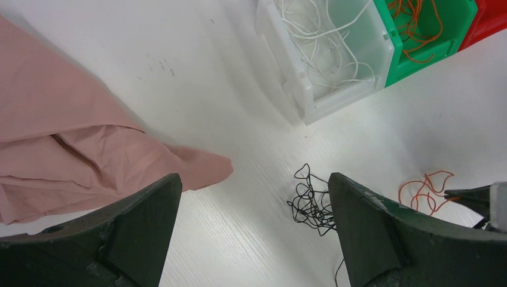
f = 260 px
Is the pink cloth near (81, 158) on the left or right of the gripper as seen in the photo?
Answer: Left.
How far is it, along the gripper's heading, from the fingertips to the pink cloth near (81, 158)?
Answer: About 10.6 cm.
